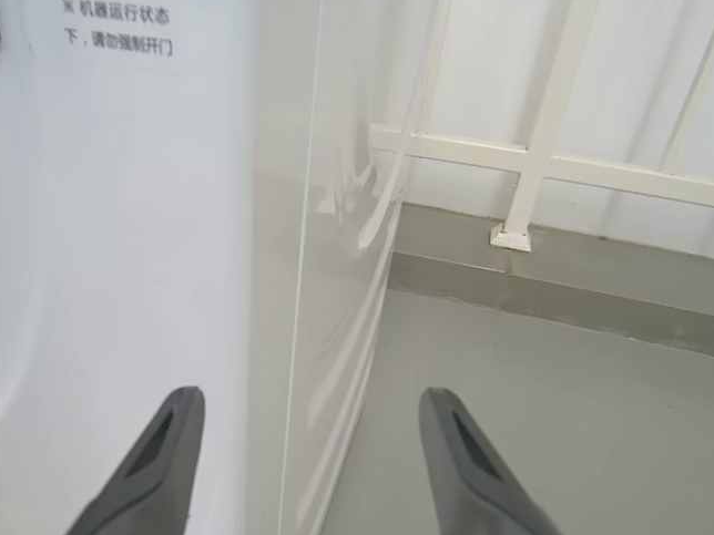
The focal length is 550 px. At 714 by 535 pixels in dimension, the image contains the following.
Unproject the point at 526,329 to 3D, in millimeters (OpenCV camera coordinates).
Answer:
(294, 112, 985)

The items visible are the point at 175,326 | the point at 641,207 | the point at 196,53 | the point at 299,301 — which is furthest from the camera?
the point at 641,207

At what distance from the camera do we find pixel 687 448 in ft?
2.47

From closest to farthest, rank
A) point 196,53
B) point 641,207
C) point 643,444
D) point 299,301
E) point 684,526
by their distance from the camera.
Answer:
point 196,53, point 299,301, point 684,526, point 643,444, point 641,207

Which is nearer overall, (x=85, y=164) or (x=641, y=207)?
(x=85, y=164)

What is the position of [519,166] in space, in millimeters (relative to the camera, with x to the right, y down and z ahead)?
(296, -181, 1087)

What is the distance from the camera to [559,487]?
0.65 m

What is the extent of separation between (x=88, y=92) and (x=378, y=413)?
63.3 centimetres

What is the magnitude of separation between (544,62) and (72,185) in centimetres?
104.2

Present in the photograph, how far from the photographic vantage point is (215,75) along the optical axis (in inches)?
5.27

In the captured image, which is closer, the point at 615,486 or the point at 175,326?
the point at 175,326

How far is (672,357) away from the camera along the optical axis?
0.96 meters

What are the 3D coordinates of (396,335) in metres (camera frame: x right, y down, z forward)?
(0.064, 0.113, 0.906)

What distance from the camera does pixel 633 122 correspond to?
1074mm

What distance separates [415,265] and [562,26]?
0.45m

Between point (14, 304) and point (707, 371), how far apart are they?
1.04 metres

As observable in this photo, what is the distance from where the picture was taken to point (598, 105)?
3.538 feet

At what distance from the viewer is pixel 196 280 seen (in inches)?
6.26

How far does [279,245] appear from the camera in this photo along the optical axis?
174 mm

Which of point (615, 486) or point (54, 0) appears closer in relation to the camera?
point (54, 0)

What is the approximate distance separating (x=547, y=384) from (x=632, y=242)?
1.668 ft

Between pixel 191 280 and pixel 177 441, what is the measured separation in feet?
0.27

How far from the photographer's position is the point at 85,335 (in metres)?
0.18
